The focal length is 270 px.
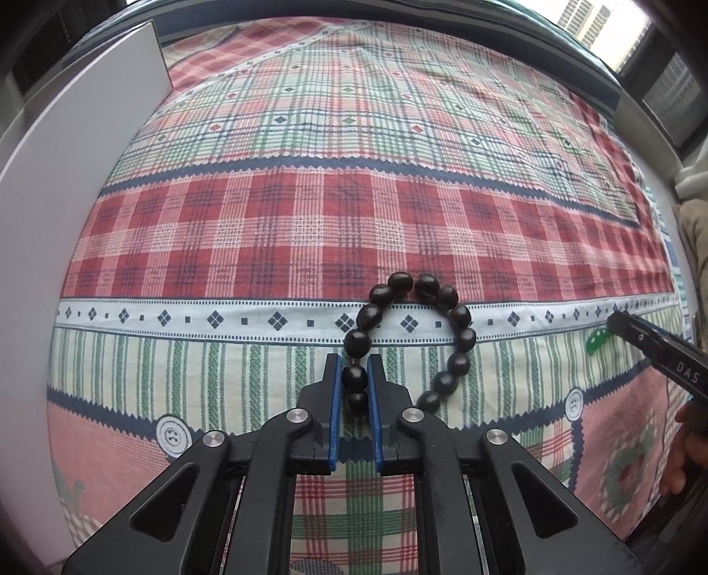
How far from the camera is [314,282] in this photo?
13.5 cm

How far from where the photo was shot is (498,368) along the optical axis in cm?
13.1

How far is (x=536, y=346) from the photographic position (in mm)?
136

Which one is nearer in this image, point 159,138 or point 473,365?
point 473,365

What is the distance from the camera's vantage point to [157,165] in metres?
0.151

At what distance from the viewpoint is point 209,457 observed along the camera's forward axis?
0.185ft

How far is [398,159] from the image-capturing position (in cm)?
16.7

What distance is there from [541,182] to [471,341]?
0.169 meters

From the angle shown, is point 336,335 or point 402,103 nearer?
point 336,335

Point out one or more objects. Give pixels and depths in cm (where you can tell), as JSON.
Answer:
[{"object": "patchwork plaid bedspread", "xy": [354, 221], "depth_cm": 14.7}, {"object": "dark bead bracelet", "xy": [414, 341]}, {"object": "white board", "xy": [67, 221]}]

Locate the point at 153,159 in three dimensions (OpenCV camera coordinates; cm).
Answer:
(-15.4, -10.4, 15.2)

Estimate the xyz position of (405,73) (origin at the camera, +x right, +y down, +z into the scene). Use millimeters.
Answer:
(56, -227, 211)

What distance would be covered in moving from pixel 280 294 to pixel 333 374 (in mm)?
50

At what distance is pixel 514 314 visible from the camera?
14.0cm

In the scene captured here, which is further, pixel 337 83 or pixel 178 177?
pixel 337 83

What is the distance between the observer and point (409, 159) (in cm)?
16.8

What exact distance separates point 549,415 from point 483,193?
15.4cm

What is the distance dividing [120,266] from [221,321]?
0.284 feet
